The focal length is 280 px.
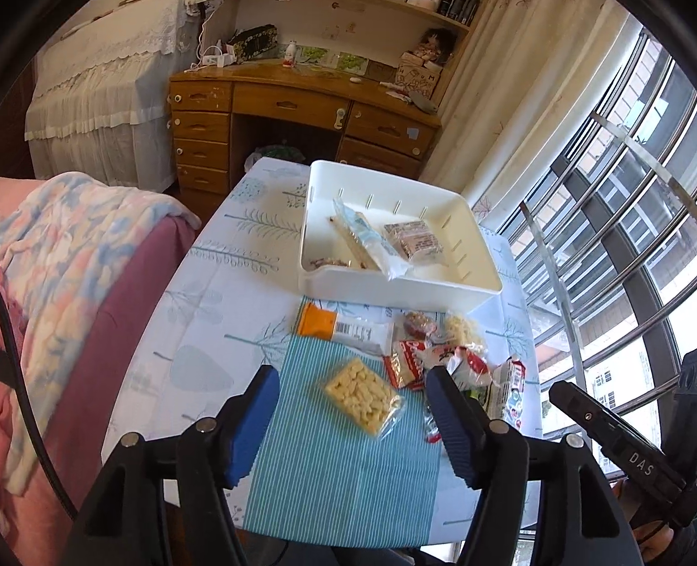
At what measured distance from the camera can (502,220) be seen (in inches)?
24.27

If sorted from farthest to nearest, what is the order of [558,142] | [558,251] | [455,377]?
[558,251] > [558,142] > [455,377]

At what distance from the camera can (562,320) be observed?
19.08 inches

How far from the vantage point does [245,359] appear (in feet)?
1.071

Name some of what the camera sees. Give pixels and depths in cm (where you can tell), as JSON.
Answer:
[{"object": "clear-wrapped pinkish block", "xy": [412, 240]}, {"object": "teal striped cloth mat", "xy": [333, 482], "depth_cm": 26.3}, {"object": "light blue soft pouch", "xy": [367, 235], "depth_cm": 35.0}]

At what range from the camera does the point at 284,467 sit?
26.1cm

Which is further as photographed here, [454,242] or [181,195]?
[181,195]

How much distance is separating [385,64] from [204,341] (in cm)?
151.0

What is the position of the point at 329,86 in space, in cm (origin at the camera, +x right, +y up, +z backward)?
(-7.2, 76.5, -88.8)

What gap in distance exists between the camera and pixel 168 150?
1.119m

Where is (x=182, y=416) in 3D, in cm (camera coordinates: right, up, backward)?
(-19.8, -15.5, -26.1)

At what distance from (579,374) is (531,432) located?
0.163m

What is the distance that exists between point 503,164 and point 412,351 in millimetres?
460

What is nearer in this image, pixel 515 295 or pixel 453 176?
pixel 515 295

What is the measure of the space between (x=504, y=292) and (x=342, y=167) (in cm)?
41.4

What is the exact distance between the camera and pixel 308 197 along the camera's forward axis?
0.391 metres

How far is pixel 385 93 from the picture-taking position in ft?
3.295

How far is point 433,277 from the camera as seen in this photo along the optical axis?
49.3 cm
